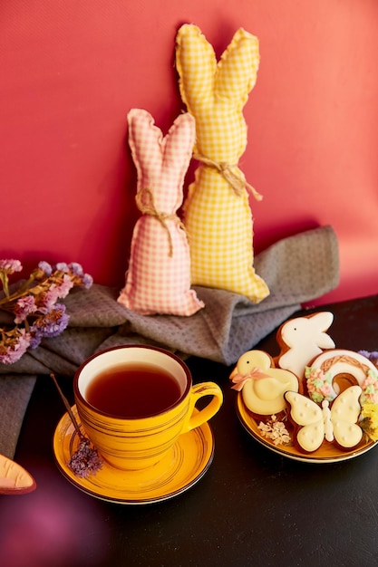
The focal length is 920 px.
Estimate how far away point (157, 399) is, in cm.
80.4
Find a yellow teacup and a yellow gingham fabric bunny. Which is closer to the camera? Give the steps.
Yellow teacup: at (139, 403), depth ≈ 80.2 cm
Yellow gingham fabric bunny: at (219, 159), depth ≈ 100.1 cm
Compare the depths: 80.2 < 100.1
Answer: yellow teacup
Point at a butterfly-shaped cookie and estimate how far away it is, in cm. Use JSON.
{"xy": [326, 419], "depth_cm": 84.7}
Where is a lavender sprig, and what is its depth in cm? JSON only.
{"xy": [84, 447], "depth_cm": 82.0}
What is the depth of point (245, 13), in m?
0.98
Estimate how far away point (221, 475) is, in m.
0.84
